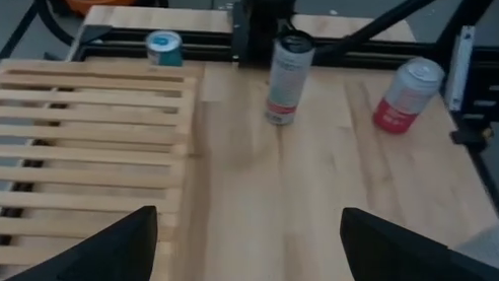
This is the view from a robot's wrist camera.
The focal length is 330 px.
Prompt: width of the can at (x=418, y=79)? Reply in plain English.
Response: I'd estimate 6.1 centimetres.

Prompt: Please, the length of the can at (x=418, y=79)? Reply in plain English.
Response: close to 12.6 centimetres

